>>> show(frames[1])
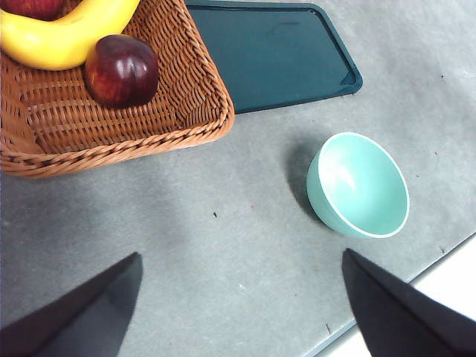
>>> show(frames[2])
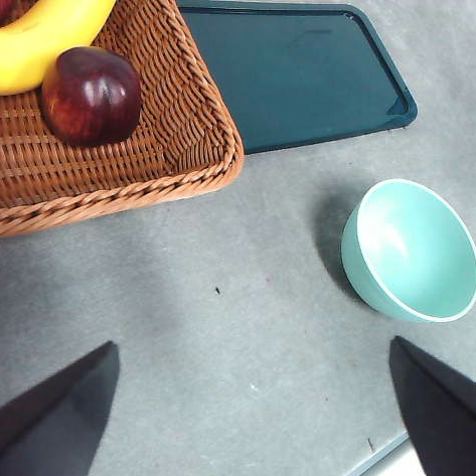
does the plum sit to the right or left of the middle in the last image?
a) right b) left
b) left
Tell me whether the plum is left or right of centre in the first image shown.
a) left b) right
a) left
